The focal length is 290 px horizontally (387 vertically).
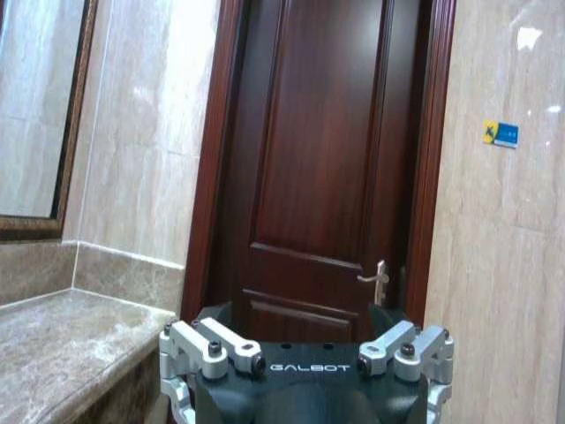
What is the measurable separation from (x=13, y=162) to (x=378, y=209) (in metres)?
1.10

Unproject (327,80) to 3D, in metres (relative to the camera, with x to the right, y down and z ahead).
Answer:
(0.164, -0.394, 1.119)

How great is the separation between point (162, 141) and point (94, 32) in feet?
1.26

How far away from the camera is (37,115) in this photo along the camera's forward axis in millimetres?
852

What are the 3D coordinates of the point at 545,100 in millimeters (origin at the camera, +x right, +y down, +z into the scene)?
(926, -309, 1017)

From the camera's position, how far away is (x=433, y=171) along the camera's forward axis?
98.4 cm

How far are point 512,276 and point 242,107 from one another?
1.06m

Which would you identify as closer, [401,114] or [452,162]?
[452,162]

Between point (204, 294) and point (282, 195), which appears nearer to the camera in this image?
point (204, 294)

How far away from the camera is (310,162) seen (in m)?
1.10

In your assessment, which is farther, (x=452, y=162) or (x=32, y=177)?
(x=452, y=162)

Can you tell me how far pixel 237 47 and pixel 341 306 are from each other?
2.624 ft

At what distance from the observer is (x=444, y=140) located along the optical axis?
1011 mm

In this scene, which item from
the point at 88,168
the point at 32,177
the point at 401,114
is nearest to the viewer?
the point at 32,177

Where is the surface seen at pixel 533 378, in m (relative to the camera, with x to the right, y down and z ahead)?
(0.835, 0.408, 0.960)

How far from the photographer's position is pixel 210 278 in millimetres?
1010

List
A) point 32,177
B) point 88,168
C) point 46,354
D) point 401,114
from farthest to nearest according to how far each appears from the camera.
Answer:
point 401,114, point 88,168, point 32,177, point 46,354

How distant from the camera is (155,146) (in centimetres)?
100.5

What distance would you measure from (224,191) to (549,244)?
3.773 feet

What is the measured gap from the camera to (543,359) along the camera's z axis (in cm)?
96.4

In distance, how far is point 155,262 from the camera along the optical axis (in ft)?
3.16

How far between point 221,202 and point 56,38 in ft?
2.07

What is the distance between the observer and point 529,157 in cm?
100.7
